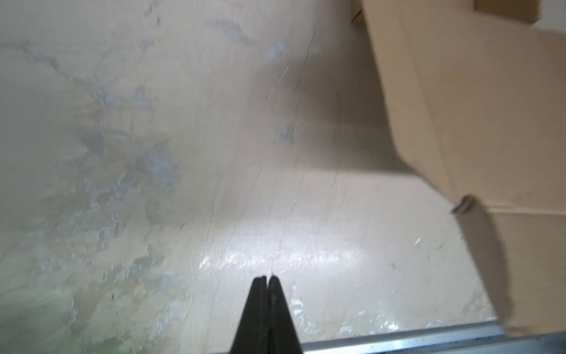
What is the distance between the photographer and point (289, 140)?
20.5 cm

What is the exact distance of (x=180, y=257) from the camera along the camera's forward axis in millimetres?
185

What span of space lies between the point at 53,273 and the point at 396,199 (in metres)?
0.30

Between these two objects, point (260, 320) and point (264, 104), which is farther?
point (264, 104)

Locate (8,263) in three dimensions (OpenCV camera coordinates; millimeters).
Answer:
(-199, 59, 153)

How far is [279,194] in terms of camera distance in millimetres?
204

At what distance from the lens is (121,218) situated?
0.17 metres

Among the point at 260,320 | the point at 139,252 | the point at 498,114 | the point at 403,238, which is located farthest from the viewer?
the point at 403,238

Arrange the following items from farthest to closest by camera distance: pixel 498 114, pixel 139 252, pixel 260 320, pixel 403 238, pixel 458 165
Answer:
pixel 403 238 → pixel 139 252 → pixel 498 114 → pixel 458 165 → pixel 260 320

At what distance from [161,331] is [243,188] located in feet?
0.41

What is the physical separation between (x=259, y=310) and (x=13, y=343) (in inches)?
8.54

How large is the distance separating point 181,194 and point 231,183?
0.137 ft

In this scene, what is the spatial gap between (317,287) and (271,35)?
0.715 feet

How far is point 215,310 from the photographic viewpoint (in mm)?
194

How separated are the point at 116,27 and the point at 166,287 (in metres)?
0.20

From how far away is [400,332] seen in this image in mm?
245

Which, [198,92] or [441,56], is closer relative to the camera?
[441,56]

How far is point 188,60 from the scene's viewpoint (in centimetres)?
17.8

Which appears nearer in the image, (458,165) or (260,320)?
(260,320)

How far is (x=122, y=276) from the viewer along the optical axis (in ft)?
0.57

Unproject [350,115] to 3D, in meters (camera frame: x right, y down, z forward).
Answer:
(0.063, -0.056, 0.219)

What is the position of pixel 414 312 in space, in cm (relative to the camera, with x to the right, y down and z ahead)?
(13.0, 12.5, 24.8)

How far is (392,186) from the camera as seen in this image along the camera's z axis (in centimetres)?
23.5
